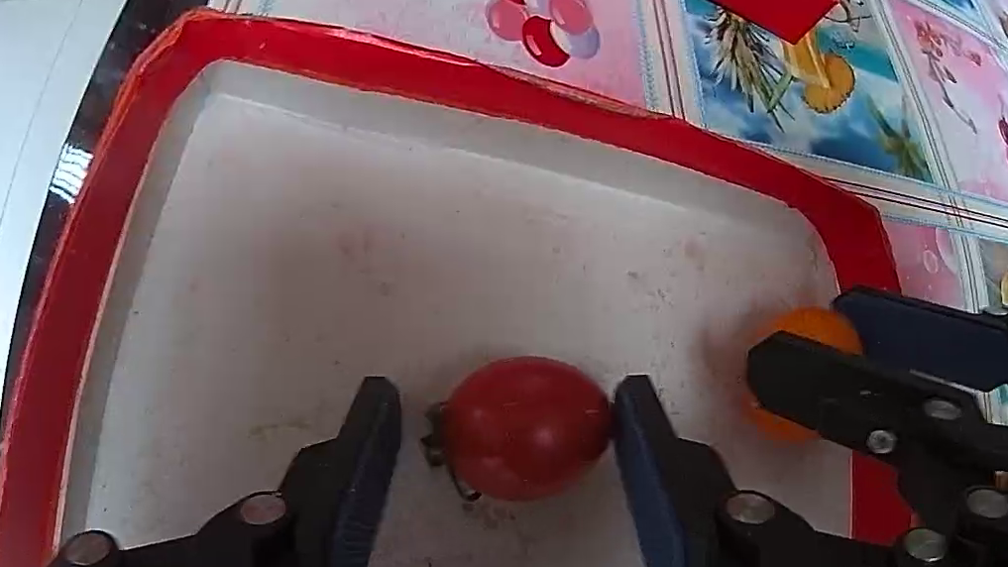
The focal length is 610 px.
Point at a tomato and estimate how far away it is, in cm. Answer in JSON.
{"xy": [526, 427], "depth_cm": 10.6}
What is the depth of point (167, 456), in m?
0.110
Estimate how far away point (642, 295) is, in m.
0.158
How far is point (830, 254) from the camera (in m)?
0.175
